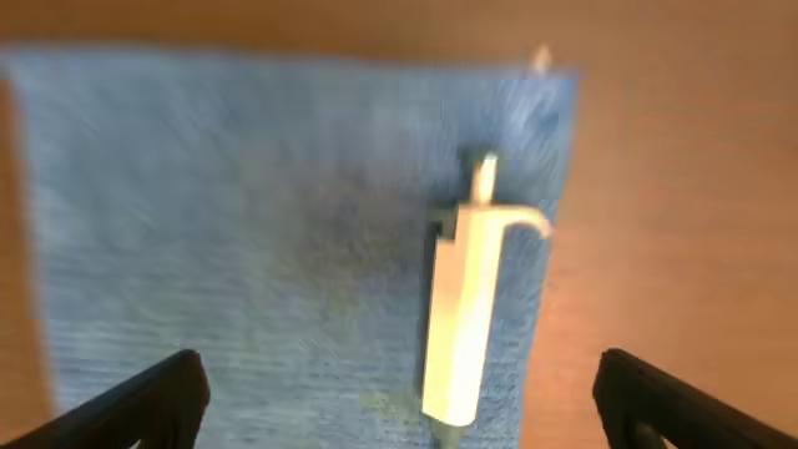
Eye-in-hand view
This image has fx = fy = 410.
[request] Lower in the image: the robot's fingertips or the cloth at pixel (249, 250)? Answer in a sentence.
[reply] The robot's fingertips are lower in the image.
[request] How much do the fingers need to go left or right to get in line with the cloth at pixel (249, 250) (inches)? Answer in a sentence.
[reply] To line the gripper up with the cloth at pixel (249, 250), it needs to move 3.2 in left.
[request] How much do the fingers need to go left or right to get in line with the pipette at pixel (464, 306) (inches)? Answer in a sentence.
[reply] To line the gripper up with the pipette at pixel (464, 306), it needs to move 1.2 in right.
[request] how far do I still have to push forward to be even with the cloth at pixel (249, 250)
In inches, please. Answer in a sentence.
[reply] The remaining forward travel before the fingers are even with the cloth at pixel (249, 250) is 4.2 in.
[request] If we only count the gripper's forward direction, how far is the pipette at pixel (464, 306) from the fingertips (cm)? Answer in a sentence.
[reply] Depth-wise, along the approach, the pipette at pixel (464, 306) lies in front of the fingers by 9.6 cm.
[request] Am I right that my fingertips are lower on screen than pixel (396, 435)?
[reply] No.
